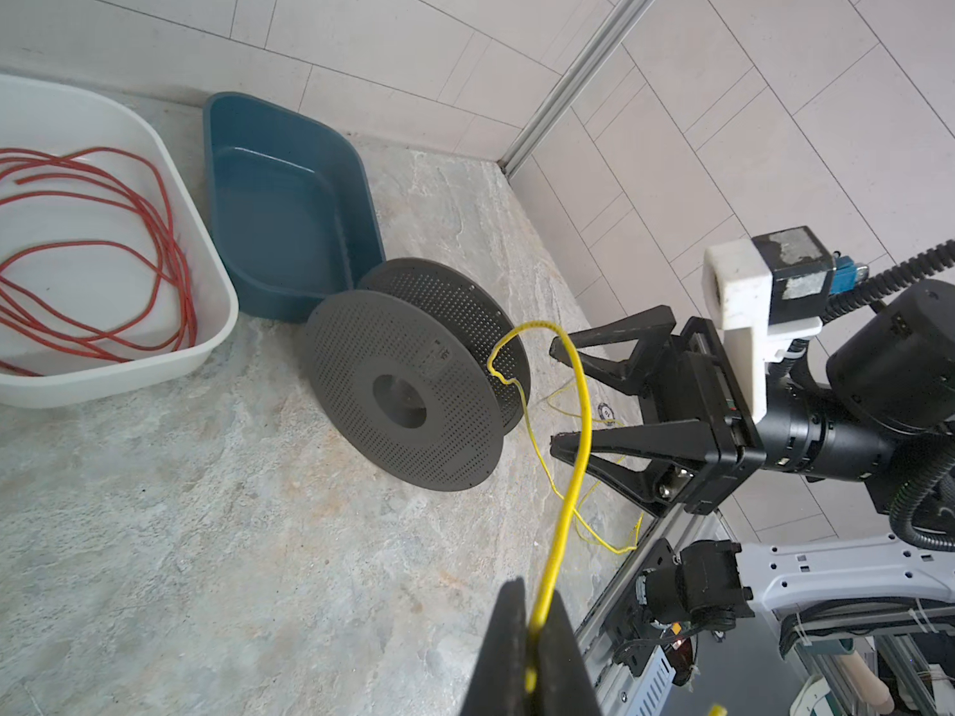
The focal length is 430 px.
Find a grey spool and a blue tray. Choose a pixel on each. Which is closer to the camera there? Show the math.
Grey spool: pixel (401, 388), depth ≈ 38.6 cm
Blue tray: pixel (294, 225), depth ≈ 51.0 cm
Comparison: 38.6 < 51.0
Closer: grey spool
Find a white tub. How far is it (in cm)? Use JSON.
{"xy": [67, 112], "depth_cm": 36.1}
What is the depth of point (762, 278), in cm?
18.3
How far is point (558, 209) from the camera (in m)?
0.930
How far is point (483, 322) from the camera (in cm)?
37.3
